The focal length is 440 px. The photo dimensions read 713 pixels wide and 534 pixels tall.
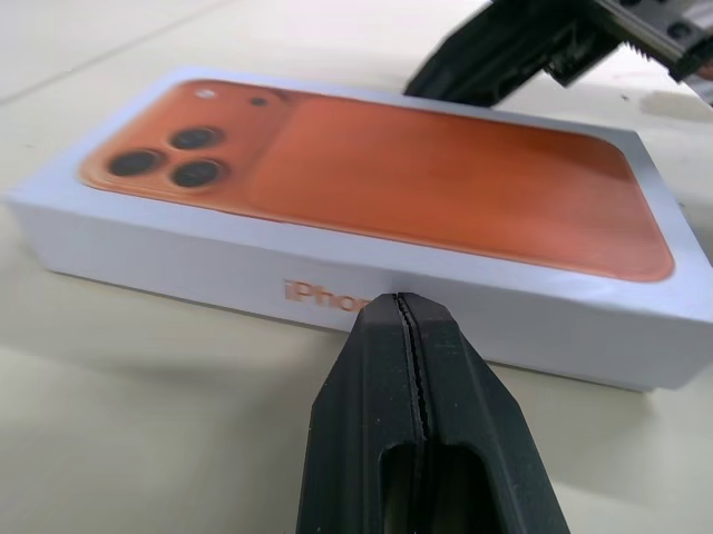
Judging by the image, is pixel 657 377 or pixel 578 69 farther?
pixel 578 69

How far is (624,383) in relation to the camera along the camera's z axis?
0.372ft

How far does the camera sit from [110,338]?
0.378 ft

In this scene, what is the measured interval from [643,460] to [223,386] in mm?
103

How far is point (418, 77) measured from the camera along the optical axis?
0.175 meters

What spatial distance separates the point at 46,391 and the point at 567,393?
0.428 ft

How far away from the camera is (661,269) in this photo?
0.330ft

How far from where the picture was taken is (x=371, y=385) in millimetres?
63

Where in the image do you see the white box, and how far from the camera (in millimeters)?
[168,260], 113 millimeters

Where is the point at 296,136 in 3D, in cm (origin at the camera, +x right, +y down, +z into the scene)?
(-1.9, -4.2, 13.9)

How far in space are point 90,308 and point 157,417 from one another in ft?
0.139

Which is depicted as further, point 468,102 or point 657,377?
point 468,102

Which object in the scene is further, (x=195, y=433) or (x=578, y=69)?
(x=578, y=69)

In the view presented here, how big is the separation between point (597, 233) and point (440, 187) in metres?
0.041

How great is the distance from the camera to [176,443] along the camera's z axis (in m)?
0.097

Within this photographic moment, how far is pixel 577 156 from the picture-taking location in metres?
0.138

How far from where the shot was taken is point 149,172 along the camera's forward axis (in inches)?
4.84

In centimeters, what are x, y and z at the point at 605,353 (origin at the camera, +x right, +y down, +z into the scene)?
(6.0, 2.0, 10.4)
